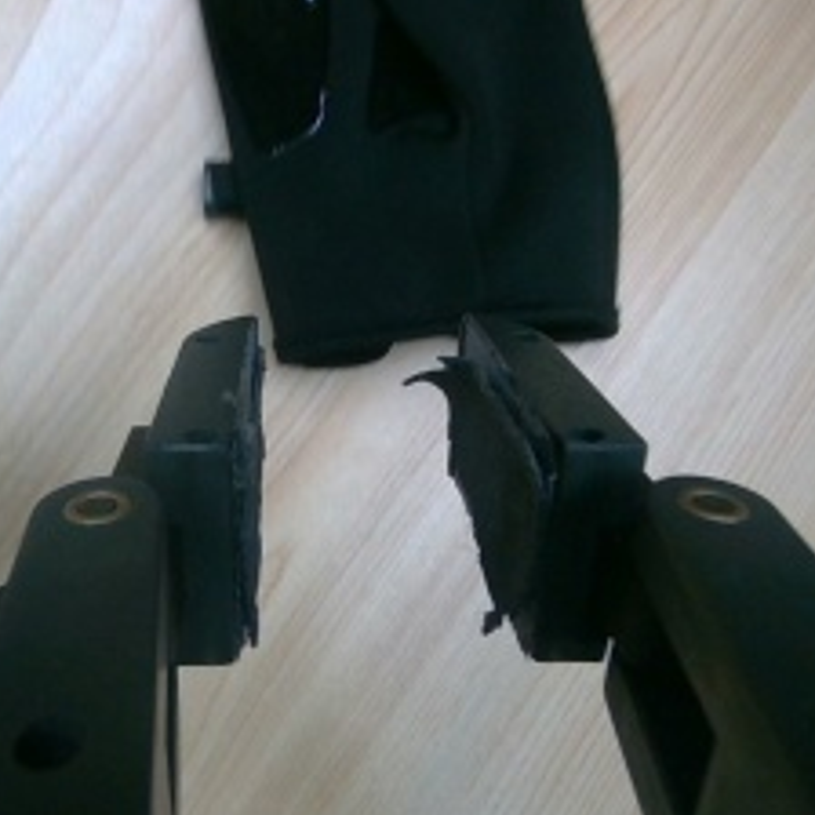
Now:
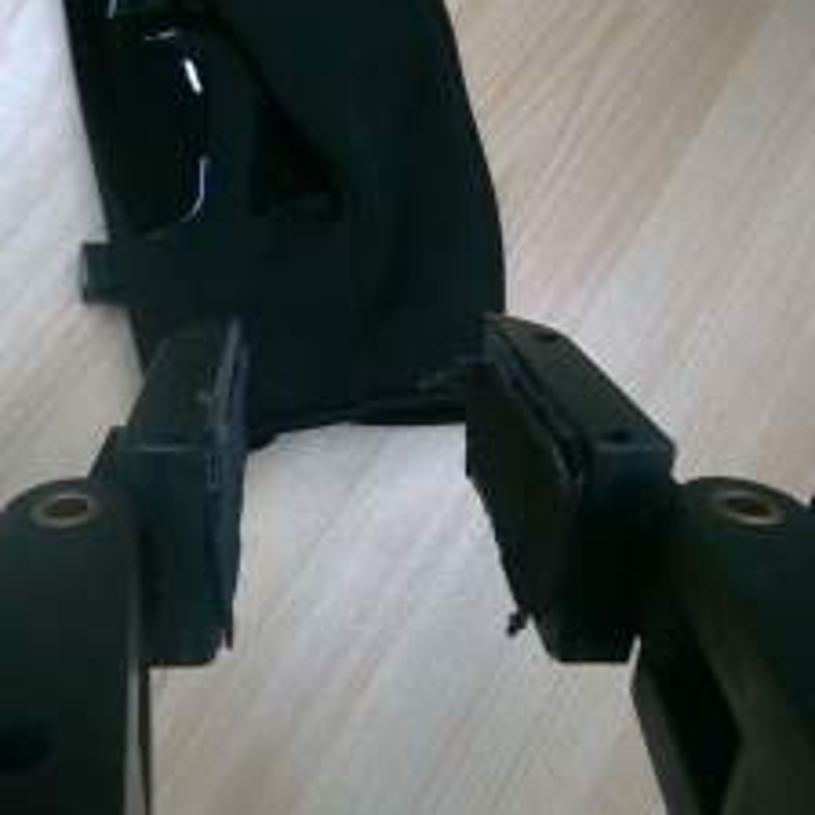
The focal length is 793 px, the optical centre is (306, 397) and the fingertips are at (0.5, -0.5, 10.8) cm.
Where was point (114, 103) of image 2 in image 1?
[236, 25]
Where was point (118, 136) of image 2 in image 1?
[240, 57]
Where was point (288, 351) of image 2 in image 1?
[404, 267]
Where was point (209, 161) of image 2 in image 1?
[328, 81]
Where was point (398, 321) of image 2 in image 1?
[513, 237]
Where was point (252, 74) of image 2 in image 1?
out of view
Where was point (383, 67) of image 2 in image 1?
out of view
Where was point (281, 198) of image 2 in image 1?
[398, 116]
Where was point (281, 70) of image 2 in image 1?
out of view
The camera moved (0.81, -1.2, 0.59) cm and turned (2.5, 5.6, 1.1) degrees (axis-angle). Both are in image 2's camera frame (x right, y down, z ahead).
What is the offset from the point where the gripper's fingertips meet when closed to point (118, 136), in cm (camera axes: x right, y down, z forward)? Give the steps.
In image 1: (240, 57)
Lens distortion: small
Without the rotation = (240, 57) rotated by (-2.5, -5.6, -1.1) degrees = (157, 95)
Shift in y = 95 − 136 = -41 px
Pixels from centre = 95 − 397 = -302 px
Depth = (focal length × move down − pixels from centre × move ahead) / shift = (793 × (-1.2) − (-302) × 0.59) / (-41) = (-951.6 − (-178.18)) / (-41) = -773.42 / (-41) = 18.9 cm
Right of the camera = (x − centre x) × depth / focal length = (118 − 306) × 18.9 / 793 = -4.5 cm
Down from the camera = (y − centre y) × depth / focal length = (136 − 397) × 18.9 / 793 = -6.2 cm
From the fingertips = (right, down, depth) − fingertips = (-4.5, -6.2, 18.9) − (0.5, -0.5, 10.8) = (-5.0, -5.7, 8.1) cm
If I closed now, would that point be between the fingertips? no
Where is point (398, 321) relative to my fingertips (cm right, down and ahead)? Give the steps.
In image 1: (513, 237)
Lens distortion: small
Without the rotation = (513, 237) rotated by (-2.5, -5.6, -1.1) degrees = (428, 272)
Shift in y = 272 − 321 = -49 px
Pixels from centre = 272 − 397 = -125 px
Depth = (focal length × move down − pixels from centre × move ahead) / shift = (793 × (-1.2) − (-125) × 0.59) / (-49) = (-951.6 − (-73.75)) / (-49) = -877.85 / (-49) = 17.9 cm
Right of the camera = (x − centre x) × depth / focal length = (398 − 306) × 17.9 / 793 = 2.1 cm
Down from the camera = (y − centre y) × depth / focal length = (321 − 397) × 17.9 / 793 = -1.7 cm
From the fingertips = (right, down, depth) − fingertips = (2.1, -1.7, 17.9) − (0.5, -0.5, 10.8) = (1.6, -1.2, 7.1) cm
If I closed now, would that point be between the fingertips? no
